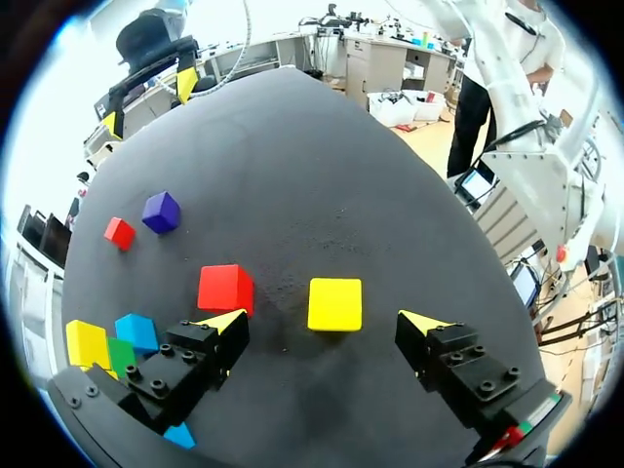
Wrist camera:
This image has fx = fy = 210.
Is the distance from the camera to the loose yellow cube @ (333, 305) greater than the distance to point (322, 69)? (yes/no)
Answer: No
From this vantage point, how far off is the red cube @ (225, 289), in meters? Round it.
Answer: 0.12 meters or so.
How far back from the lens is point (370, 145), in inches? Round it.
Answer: 9 inches.
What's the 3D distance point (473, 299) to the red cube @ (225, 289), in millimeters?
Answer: Close to 197 millimeters.
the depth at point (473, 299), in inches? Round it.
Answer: 5 inches, roughly.
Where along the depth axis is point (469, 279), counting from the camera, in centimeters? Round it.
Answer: Around 15 centimeters.
